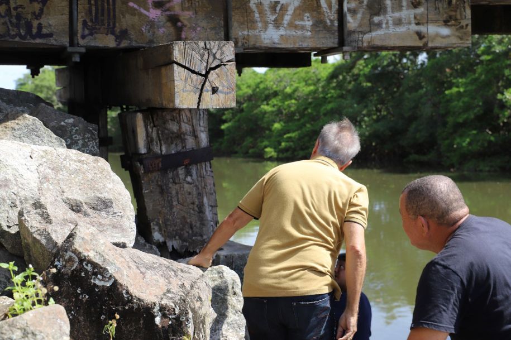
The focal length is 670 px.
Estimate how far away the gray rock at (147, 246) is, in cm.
436.3
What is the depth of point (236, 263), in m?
4.582
